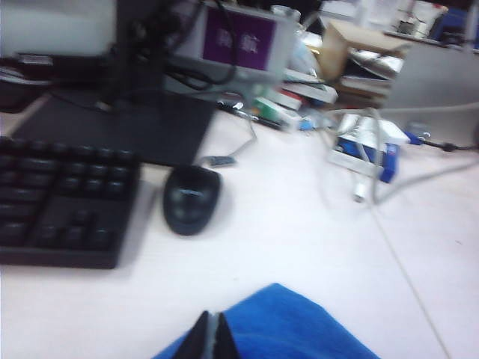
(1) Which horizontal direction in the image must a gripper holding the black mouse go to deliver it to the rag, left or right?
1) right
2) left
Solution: 1
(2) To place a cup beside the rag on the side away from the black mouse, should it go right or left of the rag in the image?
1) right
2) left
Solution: 1
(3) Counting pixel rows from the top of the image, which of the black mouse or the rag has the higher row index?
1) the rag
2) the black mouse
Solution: 1
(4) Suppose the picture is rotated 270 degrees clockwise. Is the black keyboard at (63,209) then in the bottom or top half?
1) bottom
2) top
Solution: 1
